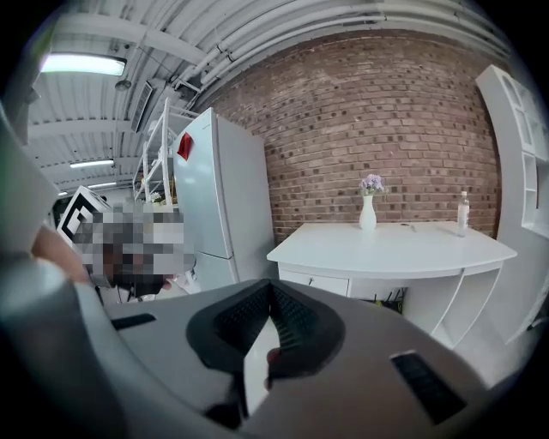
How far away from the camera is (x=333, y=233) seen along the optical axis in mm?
717

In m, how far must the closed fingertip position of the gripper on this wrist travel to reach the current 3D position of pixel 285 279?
0.54

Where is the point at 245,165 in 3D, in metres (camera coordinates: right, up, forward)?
(-0.178, 0.339, 0.824)

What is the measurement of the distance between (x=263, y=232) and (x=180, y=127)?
135.7 centimetres

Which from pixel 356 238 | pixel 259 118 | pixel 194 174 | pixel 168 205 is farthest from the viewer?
pixel 259 118

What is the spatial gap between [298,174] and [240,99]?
108.4 cm

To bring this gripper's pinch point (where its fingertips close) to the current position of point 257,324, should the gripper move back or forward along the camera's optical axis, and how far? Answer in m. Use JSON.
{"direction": "back", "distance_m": 0.023}

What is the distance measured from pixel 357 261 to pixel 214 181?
2.337ft

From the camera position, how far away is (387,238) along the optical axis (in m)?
0.52

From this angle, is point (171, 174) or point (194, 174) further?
point (171, 174)

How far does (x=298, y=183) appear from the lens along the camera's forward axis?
1012 millimetres

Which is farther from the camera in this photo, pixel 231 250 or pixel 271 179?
pixel 271 179

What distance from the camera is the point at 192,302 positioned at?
2.23 inches

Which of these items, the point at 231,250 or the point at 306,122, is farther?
the point at 306,122

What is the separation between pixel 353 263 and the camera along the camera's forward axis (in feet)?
1.29

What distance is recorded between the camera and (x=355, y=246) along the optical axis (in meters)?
0.51

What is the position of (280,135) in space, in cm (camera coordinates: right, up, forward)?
(7.1, 69.3, 99.4)

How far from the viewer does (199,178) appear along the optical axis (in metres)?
0.66

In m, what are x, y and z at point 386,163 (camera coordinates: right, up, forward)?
(0.764, 0.359, 0.671)

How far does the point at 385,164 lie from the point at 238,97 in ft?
5.07

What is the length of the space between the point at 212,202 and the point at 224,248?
0.822 ft

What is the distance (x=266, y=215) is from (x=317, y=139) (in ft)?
2.35

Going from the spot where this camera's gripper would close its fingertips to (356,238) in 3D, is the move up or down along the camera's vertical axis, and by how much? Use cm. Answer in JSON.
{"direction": "down", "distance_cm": 5.9}

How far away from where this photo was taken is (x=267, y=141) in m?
1.06

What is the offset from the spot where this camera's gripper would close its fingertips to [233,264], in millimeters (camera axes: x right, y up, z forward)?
(-215, -221, 599)

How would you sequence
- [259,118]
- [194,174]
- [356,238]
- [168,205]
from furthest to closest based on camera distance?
1. [259,118]
2. [168,205]
3. [194,174]
4. [356,238]

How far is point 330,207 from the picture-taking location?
923 millimetres
